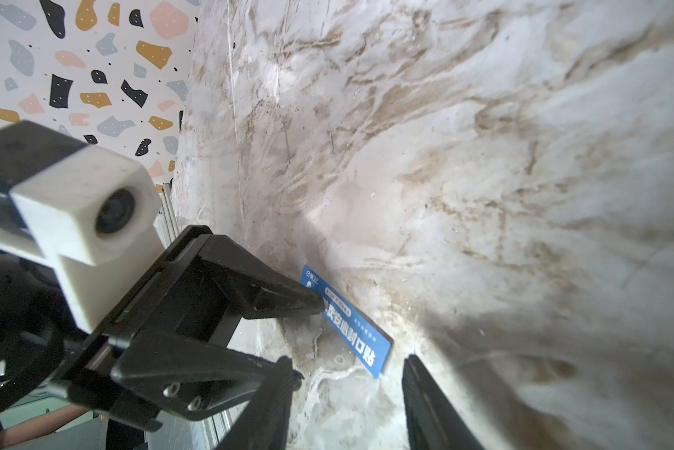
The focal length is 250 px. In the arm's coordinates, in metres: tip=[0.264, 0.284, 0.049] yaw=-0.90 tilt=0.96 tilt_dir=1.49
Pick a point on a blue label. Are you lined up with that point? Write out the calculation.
Blue label: at (362, 336)
Going straight down, the gripper lands at: (401, 348)
Gap right in the picture ≈ -0.022 m
Gap up in the picture ≈ 0.001 m
Picture right, in the arm's axes = (cos(yaw), sin(yaw)) = (cos(-0.90), sin(-0.90)) = (0.622, -0.783)
Picture up, in the arm's axes = (-sin(yaw), cos(yaw)) = (0.783, 0.622)
Move = gap right × picture right + gap up × picture up = -0.022 × (0.622, -0.783) + 0.001 × (0.783, 0.622) = (-0.013, 0.018) m
Goal = tip + move = (0.264, 0.284) + (-0.013, 0.018) = (0.251, 0.302) m
Distance to move = √((-0.013)² + 0.018²) = 0.022 m
Lined up (within 0.02 m)? 0.022 ≥ 0.02, so no
